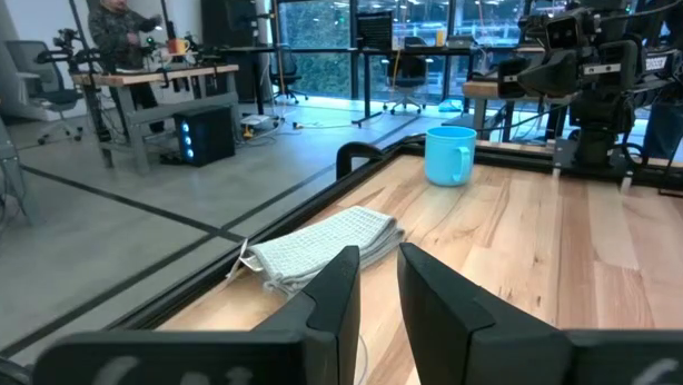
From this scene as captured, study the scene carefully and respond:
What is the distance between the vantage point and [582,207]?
544 mm

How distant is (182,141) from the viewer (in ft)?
11.232

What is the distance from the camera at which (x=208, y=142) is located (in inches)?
136.62

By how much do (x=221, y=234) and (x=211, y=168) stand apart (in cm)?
135.1

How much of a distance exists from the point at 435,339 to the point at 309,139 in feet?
13.691

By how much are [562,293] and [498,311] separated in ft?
1.217

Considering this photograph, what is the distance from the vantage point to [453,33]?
4.515 m

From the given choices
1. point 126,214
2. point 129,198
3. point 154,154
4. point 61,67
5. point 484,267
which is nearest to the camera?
point 484,267

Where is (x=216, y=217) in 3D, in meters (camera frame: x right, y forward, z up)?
(-0.855, 2.463, -0.171)

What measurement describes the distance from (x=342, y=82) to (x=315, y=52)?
23.73 inches

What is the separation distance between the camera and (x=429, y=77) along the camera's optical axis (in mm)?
5056

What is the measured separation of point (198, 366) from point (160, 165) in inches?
155.33

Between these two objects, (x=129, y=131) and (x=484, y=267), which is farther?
(x=129, y=131)

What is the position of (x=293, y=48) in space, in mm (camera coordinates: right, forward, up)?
(-718, 5364, 2136)

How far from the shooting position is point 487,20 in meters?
4.406

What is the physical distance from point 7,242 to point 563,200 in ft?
9.806

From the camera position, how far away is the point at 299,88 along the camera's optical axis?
5811 mm

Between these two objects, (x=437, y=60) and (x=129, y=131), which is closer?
(x=129, y=131)

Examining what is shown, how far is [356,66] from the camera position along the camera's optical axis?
5.304m

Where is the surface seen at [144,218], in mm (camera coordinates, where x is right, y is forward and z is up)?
(-1365, 2484, -181)

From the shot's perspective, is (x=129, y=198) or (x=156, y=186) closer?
(x=129, y=198)

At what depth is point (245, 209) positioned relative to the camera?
256.0 centimetres

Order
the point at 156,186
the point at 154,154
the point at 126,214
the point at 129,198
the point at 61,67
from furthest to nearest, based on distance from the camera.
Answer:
1. the point at 61,67
2. the point at 154,154
3. the point at 156,186
4. the point at 129,198
5. the point at 126,214
